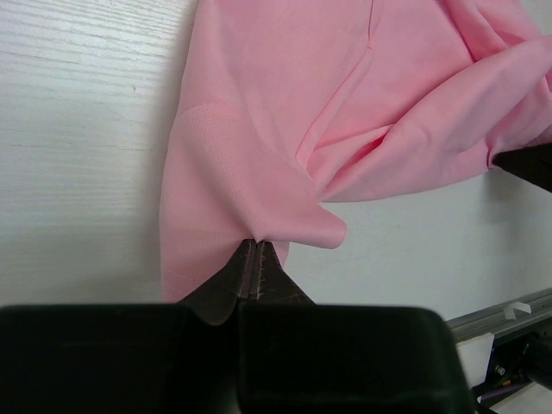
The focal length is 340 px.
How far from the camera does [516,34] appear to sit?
302 millimetres

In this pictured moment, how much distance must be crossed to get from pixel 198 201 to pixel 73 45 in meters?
0.100

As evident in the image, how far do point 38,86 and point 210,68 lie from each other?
86 millimetres

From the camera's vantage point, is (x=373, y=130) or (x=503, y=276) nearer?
(x=373, y=130)

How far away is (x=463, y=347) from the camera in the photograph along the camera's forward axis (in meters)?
0.403

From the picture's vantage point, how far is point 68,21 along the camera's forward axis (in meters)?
0.165

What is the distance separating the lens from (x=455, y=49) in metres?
0.291

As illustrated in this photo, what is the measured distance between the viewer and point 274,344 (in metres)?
0.032

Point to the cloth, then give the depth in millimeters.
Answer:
[259, 155], 201 millimeters

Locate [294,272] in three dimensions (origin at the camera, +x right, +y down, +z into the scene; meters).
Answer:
(0.020, 0.048, 0.265)

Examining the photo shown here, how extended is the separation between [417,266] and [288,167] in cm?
19.6

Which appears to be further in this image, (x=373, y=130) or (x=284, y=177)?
(x=373, y=130)

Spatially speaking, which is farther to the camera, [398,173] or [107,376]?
[398,173]

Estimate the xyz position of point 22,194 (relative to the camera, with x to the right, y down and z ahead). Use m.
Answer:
(-0.125, -0.008, 0.170)

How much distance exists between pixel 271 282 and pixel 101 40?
6.29 inches

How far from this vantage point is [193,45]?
0.620 ft

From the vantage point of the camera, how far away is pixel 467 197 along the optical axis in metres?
0.359

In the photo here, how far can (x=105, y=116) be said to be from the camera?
0.181 meters
